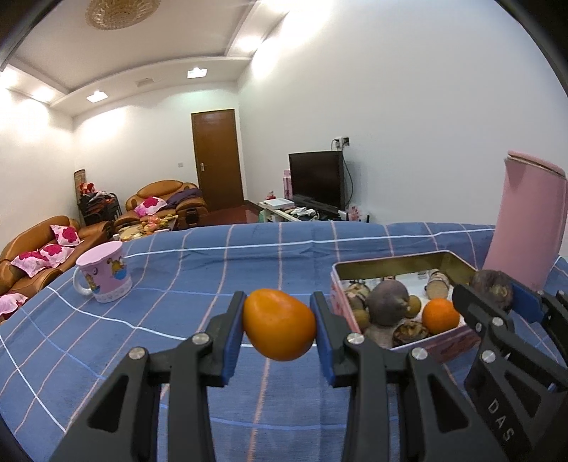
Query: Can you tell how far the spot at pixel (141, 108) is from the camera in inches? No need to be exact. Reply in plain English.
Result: The spot at pixel (141, 108) sits about 119 inches away.
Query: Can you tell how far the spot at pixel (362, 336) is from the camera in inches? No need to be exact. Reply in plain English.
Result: The spot at pixel (362, 336) sits about 3 inches away.
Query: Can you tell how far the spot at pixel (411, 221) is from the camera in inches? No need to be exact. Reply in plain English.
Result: The spot at pixel (411, 221) sits about 45 inches away.
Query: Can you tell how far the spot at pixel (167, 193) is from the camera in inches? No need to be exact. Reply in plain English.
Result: The spot at pixel (167, 193) sits about 136 inches away.
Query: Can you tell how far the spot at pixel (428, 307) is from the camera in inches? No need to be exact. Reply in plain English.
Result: The spot at pixel (428, 307) sits about 7 inches away.
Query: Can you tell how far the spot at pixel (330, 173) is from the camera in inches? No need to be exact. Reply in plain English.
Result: The spot at pixel (330, 173) sits about 62 inches away.
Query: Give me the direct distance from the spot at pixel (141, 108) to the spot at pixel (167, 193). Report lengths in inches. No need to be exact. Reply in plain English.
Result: Close to 77 inches.
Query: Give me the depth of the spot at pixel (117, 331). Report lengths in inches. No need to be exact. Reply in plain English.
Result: Looks like 9 inches.
